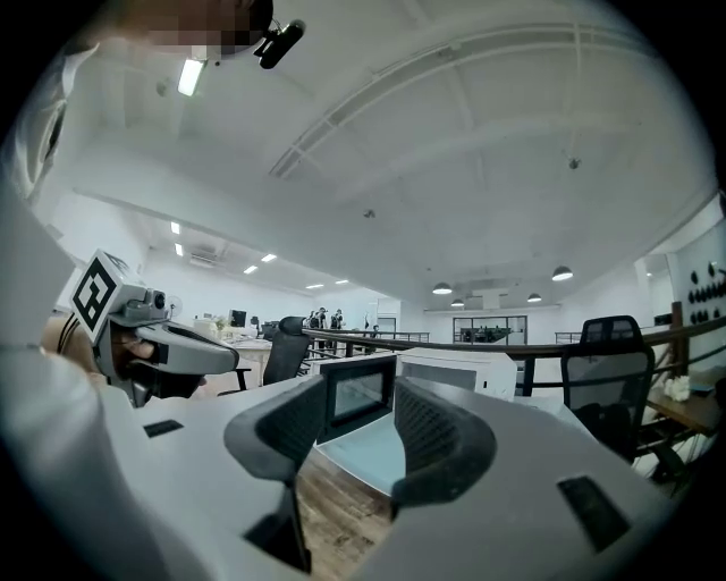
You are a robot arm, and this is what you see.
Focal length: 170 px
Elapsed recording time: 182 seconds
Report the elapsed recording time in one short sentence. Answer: The elapsed recording time is 182 seconds.
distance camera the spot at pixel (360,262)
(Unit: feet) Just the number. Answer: 12.7
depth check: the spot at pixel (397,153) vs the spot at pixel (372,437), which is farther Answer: spot at pixel (397,153)
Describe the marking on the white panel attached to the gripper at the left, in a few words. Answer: black-and-white square marker pattern
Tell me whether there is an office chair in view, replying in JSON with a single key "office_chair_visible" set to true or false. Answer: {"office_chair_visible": true}
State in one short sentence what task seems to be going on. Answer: Someone seems to be using hand-held grippers to work with a white microwave-like appliance.
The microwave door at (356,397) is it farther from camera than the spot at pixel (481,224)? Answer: no
